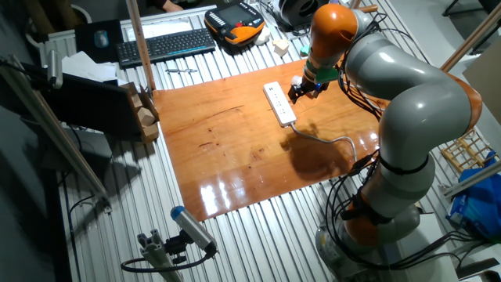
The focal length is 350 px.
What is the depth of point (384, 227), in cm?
91.5
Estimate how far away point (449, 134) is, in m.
0.708
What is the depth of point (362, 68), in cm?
84.2
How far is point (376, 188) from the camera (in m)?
0.896
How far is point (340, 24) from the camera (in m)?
0.940
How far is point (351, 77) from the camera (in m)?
0.892
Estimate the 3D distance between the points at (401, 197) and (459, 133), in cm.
21.0
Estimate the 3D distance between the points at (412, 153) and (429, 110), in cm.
9.8
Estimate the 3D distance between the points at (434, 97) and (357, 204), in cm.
36.3
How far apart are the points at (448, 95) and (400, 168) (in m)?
0.180
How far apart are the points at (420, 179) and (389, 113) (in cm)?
19.2
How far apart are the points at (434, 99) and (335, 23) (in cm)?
35.6
